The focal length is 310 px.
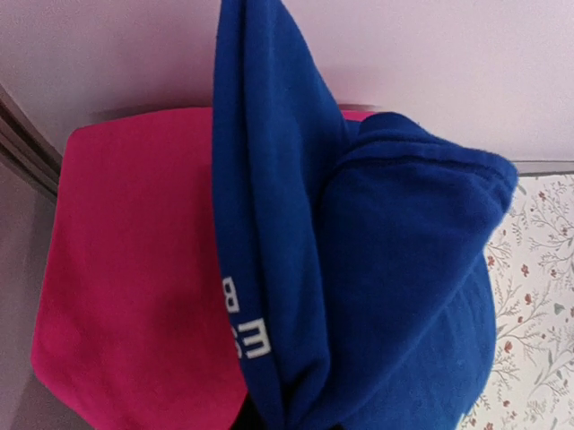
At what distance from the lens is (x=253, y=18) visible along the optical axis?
0.246 feet

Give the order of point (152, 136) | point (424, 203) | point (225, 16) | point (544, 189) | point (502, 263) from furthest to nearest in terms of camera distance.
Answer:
point (544, 189)
point (502, 263)
point (152, 136)
point (424, 203)
point (225, 16)

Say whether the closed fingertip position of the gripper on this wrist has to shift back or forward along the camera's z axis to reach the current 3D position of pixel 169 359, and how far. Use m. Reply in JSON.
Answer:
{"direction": "forward", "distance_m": 0.050}

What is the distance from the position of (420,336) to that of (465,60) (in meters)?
0.22

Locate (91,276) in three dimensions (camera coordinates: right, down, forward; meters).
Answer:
(-0.110, 0.037, 0.148)

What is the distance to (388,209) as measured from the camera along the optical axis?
0.10 metres

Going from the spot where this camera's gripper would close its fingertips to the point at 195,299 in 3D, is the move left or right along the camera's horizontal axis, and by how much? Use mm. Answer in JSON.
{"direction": "left", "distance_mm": 48}

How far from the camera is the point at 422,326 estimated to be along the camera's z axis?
89 millimetres

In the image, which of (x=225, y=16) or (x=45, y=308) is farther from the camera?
(x=45, y=308)

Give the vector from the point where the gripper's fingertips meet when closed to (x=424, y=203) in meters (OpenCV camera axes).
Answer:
(0.051, -0.054, 0.011)

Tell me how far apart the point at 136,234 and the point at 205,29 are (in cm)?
12.6

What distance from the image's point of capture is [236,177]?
0.08 metres

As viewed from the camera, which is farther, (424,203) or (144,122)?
(144,122)

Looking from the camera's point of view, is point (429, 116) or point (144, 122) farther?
point (429, 116)

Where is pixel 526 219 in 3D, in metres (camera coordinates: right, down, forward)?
(0.355, 0.012, 0.352)

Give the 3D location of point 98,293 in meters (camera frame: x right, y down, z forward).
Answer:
(-0.105, 0.046, 0.146)

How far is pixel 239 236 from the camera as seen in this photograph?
7.6 cm

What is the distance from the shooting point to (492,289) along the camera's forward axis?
30.7 centimetres

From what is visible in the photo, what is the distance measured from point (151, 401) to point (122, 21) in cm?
21.4

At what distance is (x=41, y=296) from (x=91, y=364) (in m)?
0.05

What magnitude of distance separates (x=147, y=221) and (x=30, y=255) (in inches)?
6.53

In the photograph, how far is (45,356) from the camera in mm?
123

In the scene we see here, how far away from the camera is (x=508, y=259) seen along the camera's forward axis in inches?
12.78

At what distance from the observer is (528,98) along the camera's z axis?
0.24m

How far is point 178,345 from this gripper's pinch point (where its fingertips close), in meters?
0.08

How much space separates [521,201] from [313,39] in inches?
15.50

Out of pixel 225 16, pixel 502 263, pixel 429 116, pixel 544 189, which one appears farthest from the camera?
pixel 544 189
